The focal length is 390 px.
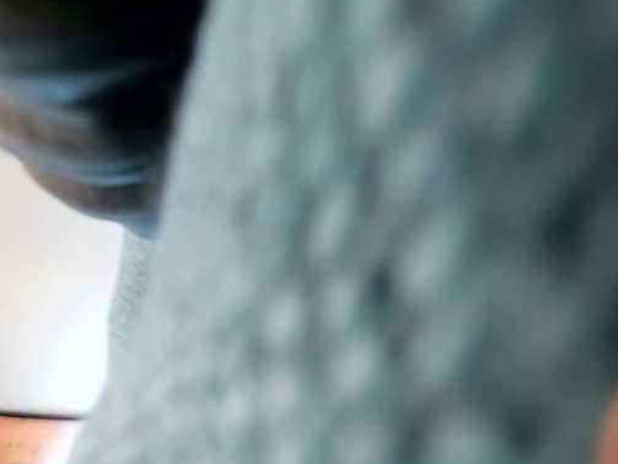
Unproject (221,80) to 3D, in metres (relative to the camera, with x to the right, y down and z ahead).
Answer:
(-0.010, -0.017, 0.042)

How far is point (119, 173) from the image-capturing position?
0.233ft

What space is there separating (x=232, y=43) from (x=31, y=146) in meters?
0.05

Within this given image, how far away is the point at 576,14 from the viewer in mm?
48

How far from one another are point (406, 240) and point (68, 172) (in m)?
0.07

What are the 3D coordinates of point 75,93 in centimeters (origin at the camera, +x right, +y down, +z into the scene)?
(-3.5, -2.1, 5.6)

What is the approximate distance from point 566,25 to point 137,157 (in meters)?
0.07

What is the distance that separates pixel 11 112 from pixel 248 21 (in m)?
0.05

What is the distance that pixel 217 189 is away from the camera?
4.0 centimetres

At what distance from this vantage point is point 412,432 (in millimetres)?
45

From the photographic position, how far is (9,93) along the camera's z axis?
0.06 m

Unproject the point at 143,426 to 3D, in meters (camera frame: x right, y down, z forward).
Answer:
(-0.018, 0.021, 0.040)

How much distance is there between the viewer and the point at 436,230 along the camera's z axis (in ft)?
0.11

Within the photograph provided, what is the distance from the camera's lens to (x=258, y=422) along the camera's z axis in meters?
0.04

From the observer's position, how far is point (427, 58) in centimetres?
3.5

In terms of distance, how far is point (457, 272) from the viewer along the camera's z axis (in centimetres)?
3.5

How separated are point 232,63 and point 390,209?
0.02 m

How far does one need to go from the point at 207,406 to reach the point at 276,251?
18mm
